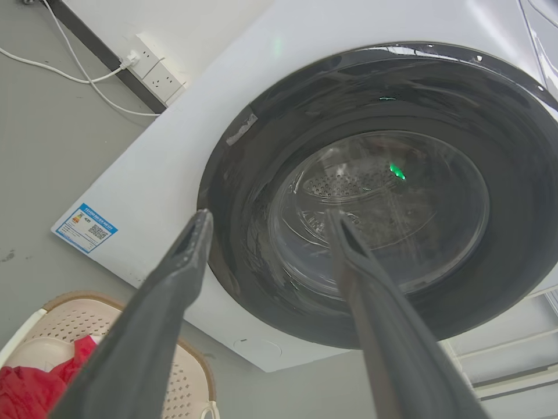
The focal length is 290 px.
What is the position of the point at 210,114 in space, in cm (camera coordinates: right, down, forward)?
(-8.6, -11.9, 35.1)

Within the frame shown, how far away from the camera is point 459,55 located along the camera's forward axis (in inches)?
10.78

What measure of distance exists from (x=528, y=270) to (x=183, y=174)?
510 mm

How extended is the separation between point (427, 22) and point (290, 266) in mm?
386

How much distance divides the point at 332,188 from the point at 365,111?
5.78 inches

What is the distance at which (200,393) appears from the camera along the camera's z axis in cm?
48.5

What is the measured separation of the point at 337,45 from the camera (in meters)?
0.291

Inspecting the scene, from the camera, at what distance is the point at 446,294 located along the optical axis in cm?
47.1

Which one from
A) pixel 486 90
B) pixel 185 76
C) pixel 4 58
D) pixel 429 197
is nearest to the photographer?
pixel 486 90

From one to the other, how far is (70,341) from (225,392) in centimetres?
38.2

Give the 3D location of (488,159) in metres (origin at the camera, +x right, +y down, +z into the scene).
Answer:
(0.253, -0.061, 0.340)

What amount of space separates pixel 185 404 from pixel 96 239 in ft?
1.088

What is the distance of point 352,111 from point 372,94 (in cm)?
2.7

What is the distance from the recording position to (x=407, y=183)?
1.380 feet

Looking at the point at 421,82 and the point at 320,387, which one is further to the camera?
the point at 320,387

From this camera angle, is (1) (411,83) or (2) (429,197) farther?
(2) (429,197)

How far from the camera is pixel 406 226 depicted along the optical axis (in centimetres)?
47.5

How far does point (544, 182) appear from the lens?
0.333 metres

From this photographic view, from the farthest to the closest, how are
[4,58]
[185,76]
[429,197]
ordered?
[185,76], [4,58], [429,197]

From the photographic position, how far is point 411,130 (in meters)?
0.331

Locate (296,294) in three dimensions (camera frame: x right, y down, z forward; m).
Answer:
(0.031, 0.149, 0.506)

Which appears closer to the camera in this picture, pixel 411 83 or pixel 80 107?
pixel 411 83

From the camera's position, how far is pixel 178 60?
0.912 m
